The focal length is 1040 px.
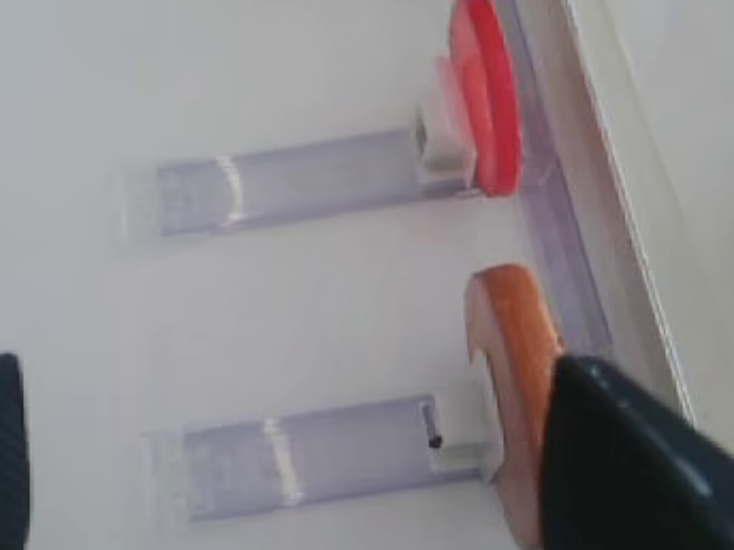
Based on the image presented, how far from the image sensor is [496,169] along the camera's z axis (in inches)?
15.16

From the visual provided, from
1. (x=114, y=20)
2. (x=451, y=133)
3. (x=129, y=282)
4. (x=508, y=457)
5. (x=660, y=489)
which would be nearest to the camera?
(x=660, y=489)

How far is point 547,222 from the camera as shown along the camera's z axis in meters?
0.44

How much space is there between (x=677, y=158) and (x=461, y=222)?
0.10m

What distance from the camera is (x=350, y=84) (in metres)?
0.45

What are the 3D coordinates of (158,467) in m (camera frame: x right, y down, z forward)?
(-0.079, 0.073, 0.403)

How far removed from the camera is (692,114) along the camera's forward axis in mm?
453

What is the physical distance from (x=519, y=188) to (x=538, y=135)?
0.03 m

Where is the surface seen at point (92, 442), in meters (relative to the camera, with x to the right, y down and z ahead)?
(-0.106, 0.064, 0.405)

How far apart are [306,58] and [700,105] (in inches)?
6.68

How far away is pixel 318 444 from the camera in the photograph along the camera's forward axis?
406 millimetres

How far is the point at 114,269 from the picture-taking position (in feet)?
1.40

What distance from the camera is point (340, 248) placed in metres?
0.43

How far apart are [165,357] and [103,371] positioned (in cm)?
2.5

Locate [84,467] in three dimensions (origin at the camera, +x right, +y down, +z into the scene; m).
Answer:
(-0.108, 0.073, 0.403)

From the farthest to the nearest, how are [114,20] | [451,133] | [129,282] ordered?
1. [114,20]
2. [129,282]
3. [451,133]

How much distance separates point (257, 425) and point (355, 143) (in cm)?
12.5

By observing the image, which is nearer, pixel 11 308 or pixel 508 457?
pixel 508 457

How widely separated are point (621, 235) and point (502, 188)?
67mm

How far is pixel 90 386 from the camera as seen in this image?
16.21 inches

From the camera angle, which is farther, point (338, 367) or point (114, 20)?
point (114, 20)

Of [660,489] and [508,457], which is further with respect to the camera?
[508,457]

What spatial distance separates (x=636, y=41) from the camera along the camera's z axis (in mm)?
464
